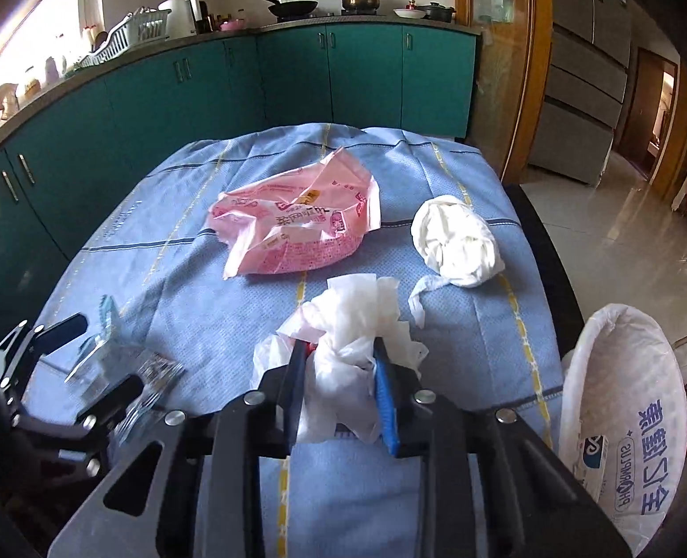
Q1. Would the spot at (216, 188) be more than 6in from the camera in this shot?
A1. yes

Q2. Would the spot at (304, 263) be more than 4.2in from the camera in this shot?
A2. yes

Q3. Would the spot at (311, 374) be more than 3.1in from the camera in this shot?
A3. yes

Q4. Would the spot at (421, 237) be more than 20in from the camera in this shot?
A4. no

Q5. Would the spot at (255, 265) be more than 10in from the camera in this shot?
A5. no

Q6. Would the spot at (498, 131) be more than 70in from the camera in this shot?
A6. no

